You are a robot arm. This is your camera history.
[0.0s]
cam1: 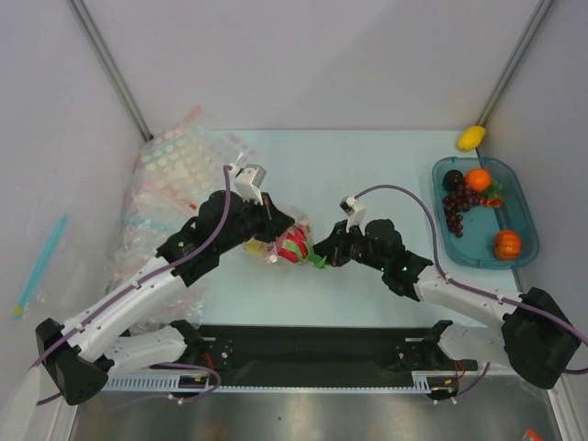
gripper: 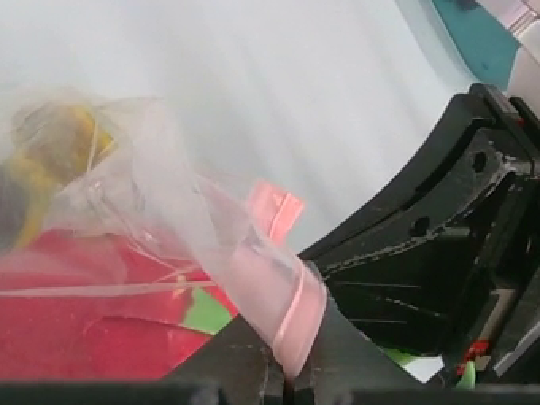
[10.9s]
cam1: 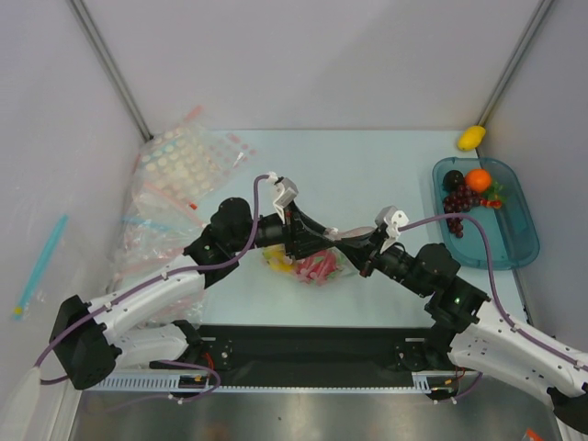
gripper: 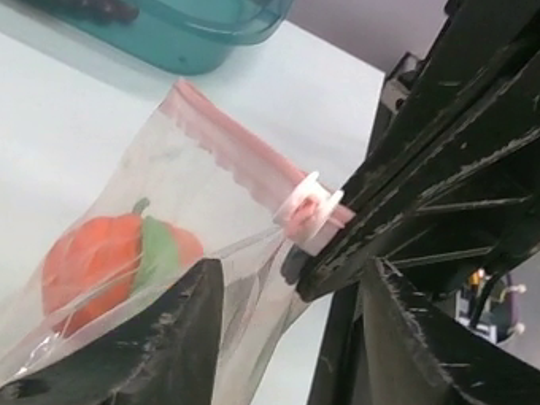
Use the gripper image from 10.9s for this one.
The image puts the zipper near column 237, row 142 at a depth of 19.2 cm.
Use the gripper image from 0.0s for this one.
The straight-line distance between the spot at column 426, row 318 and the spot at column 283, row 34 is 31.8 cm.
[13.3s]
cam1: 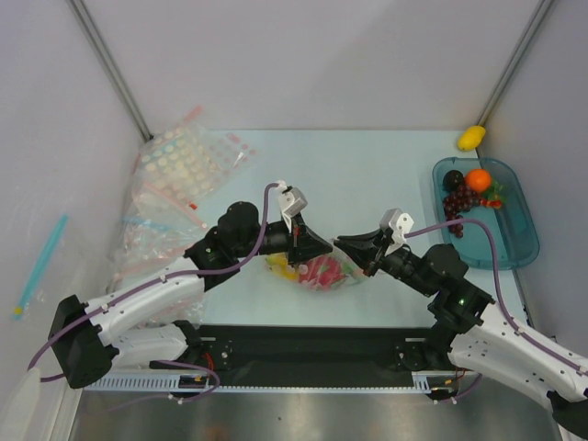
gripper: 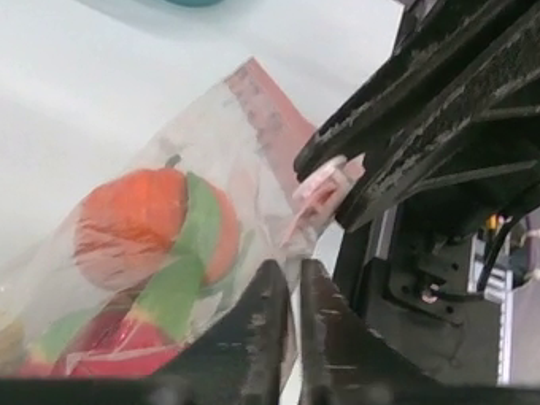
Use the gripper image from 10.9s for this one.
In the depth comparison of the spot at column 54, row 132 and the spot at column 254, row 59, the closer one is the spot at column 54, row 132.
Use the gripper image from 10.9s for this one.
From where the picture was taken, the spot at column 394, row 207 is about 16.6 cm away.
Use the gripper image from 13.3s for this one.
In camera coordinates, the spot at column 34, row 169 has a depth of 43.0 cm.
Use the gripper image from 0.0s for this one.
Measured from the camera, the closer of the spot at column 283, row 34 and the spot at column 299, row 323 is the spot at column 299, row 323.
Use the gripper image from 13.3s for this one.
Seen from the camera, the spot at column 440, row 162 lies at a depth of 14.2 cm.
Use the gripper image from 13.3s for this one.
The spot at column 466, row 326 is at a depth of 48.3 cm.
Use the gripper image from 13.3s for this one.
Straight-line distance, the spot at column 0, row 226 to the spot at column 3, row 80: 12.0 cm.
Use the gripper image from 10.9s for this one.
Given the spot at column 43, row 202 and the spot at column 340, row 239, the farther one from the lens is the spot at column 43, row 202.
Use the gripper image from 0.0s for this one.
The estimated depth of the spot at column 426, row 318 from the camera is 24.8 cm.
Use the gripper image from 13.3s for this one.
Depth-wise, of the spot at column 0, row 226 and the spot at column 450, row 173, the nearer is the spot at column 450, row 173.
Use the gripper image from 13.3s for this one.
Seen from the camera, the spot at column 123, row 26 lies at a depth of 52.4 cm.
